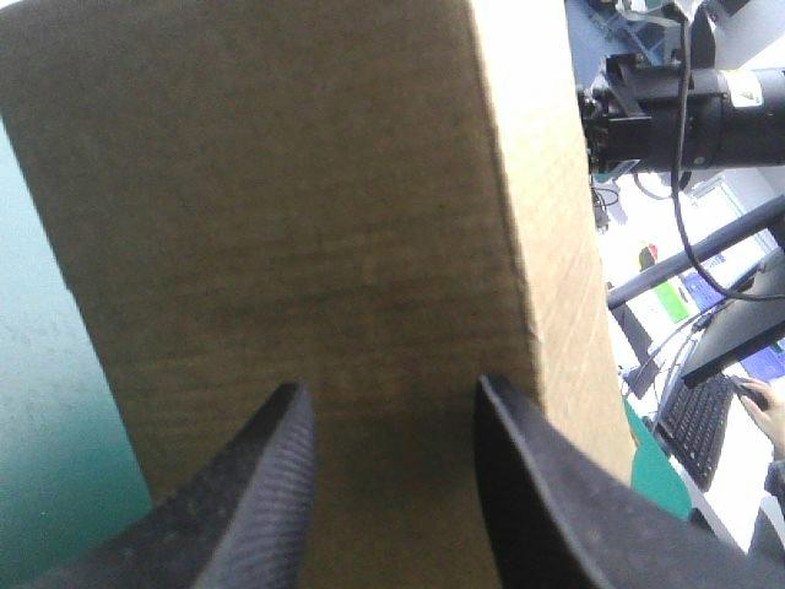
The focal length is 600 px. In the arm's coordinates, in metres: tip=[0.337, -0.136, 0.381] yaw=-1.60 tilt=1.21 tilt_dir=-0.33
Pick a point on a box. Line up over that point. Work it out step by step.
Box: pixel (308, 221)
Spot straight below the gripper: (371, 439)
Error right in the image ≈ -0.031 m
Error up in the image ≈ 0.027 m
Image right, in the arm's axes = (cos(yaw), sin(yaw)) = (cos(-1.60), sin(-1.60)) = (-0.029, -1.000)
Image up, in the arm's axes = (-sin(yaw), cos(yaw)) = (1.000, -0.029)
Move = error right × image right + error up × image up = -0.031 × (-0.029, -1.000) + 0.027 × (1.000, -0.029) = (0.028, 0.030) m
Target = tip + move = (0.337, -0.136) + (0.028, 0.030) = (0.365, -0.106) m
Length of the move = √(0.028² + 0.030²) = 0.041 m
Lined up already (within 0.02 m)? 0.041 ≥ 0.02, so no
